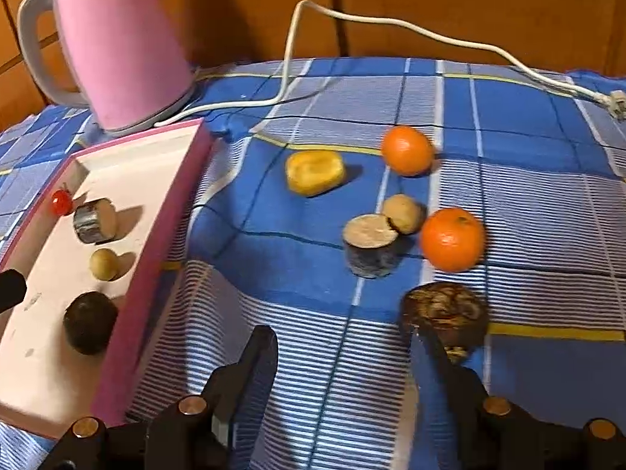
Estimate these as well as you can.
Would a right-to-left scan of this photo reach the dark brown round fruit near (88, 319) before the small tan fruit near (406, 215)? no
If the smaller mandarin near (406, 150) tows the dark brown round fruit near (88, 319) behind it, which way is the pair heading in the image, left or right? right
